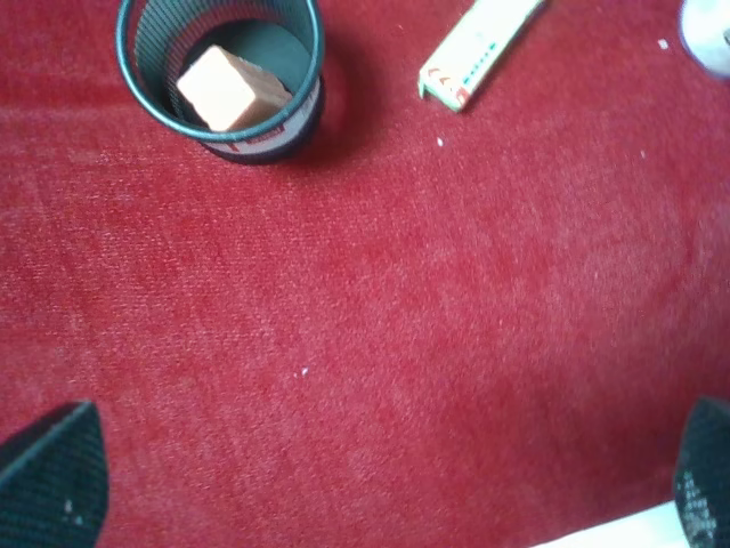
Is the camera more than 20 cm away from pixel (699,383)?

Yes

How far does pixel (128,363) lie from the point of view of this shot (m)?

Approximately 0.397 m

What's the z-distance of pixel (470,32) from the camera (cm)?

Approximately 38.0 cm

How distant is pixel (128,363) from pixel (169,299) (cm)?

Approximately 4.3 cm

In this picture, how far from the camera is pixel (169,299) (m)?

Approximately 0.397 m

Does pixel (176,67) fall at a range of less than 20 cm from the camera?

No

